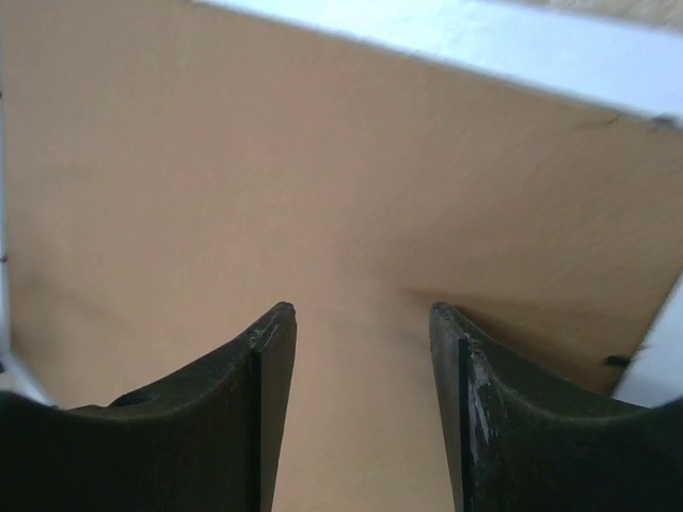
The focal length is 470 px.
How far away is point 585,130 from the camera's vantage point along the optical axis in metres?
0.125

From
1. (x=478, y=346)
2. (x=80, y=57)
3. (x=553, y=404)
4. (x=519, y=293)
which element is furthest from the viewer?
(x=80, y=57)

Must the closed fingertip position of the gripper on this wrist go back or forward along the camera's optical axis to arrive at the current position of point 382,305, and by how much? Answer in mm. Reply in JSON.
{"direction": "forward", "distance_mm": 28}

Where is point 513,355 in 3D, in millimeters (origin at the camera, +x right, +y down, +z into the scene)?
(36, 21, 96)

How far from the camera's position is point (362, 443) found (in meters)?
0.181

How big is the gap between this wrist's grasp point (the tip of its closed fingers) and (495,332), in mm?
44

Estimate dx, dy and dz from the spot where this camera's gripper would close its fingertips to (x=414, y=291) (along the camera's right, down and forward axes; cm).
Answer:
(2.0, -0.5, 1.9)

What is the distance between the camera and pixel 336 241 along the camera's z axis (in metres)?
0.187

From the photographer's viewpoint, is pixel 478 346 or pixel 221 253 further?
pixel 221 253

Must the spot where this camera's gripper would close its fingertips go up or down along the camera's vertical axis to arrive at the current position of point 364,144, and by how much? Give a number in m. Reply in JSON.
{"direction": "up", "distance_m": 0.059}

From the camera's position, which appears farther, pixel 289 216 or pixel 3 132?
pixel 3 132

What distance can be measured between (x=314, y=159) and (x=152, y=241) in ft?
0.379

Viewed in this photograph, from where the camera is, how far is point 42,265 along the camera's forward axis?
0.347 metres

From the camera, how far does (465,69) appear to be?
0.142 metres

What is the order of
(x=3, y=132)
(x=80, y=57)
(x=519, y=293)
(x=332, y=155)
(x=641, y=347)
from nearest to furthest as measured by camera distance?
(x=641, y=347) → (x=519, y=293) → (x=332, y=155) → (x=80, y=57) → (x=3, y=132)

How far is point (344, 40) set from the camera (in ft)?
0.547

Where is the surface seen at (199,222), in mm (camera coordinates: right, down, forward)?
(-69, -16, 229)

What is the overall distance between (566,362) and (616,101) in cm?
7.5

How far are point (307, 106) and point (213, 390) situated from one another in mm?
133

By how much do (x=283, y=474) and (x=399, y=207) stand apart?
13.8 centimetres

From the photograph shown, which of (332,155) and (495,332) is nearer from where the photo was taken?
(495,332)

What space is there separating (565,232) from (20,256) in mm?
392

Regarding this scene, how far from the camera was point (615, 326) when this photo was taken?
126 millimetres

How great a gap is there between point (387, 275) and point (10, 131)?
12.25 inches

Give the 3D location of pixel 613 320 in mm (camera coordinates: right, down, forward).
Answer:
(77, 18, 127)

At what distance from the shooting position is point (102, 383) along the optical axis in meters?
0.318

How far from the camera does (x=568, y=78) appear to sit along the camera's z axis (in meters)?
0.124
